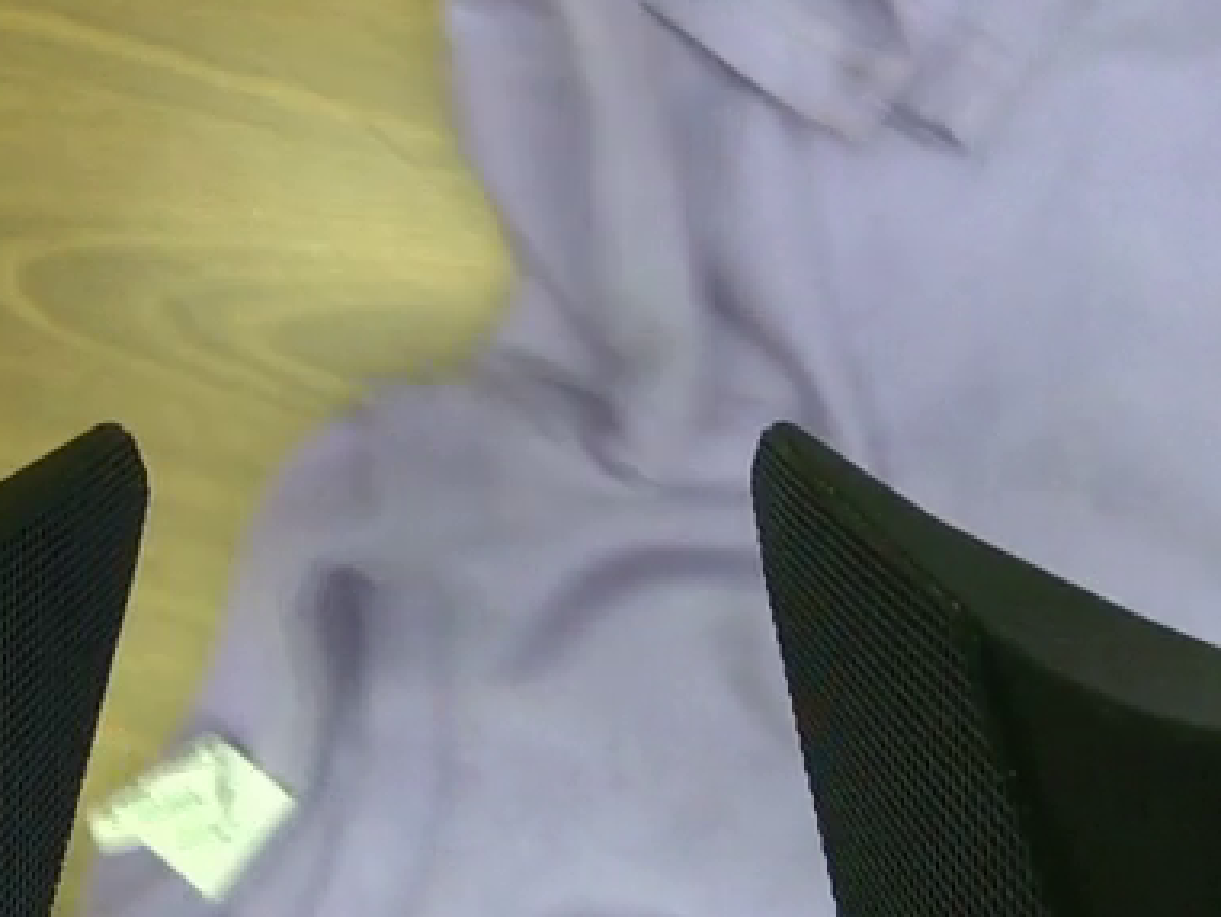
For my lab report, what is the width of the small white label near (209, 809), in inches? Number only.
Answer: 1.1
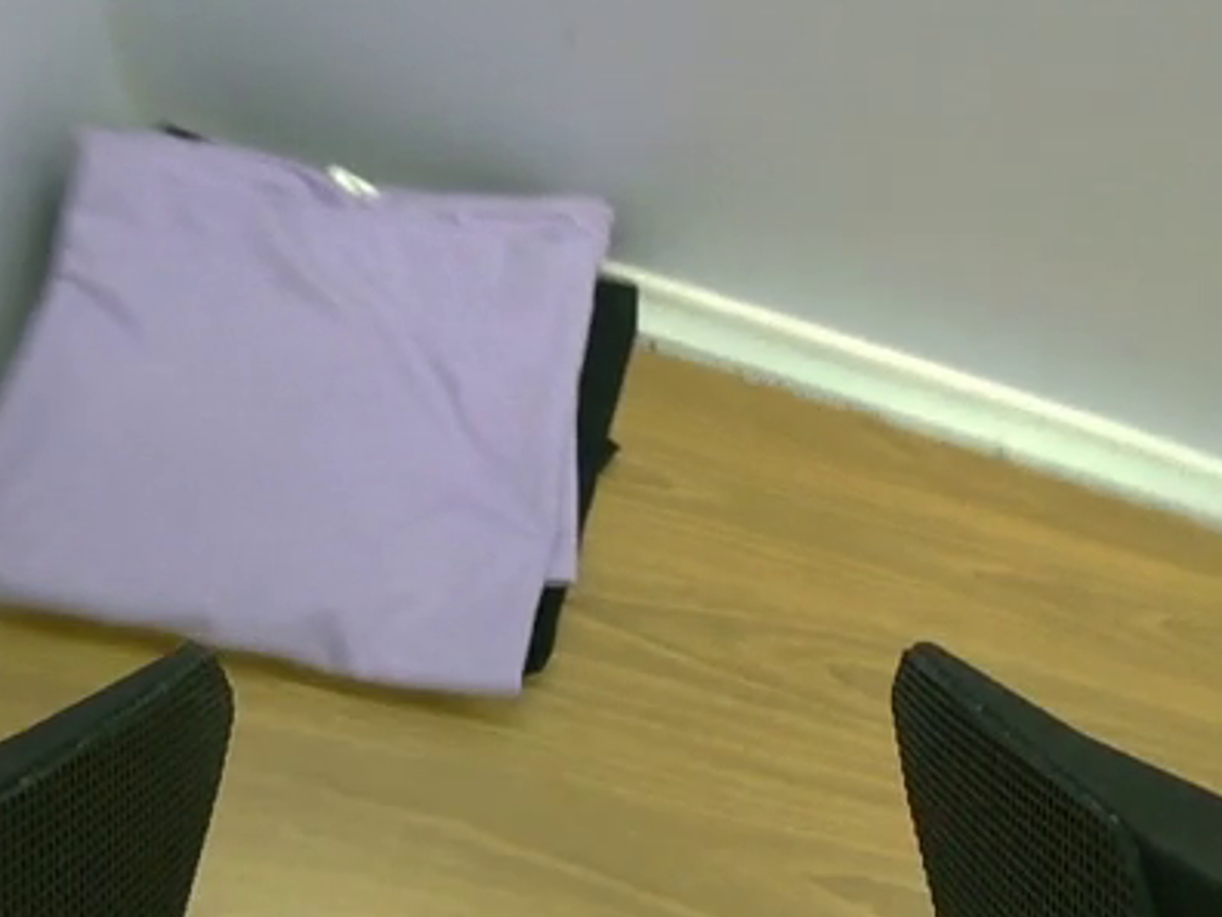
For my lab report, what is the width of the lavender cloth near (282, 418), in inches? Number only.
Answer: 9.0
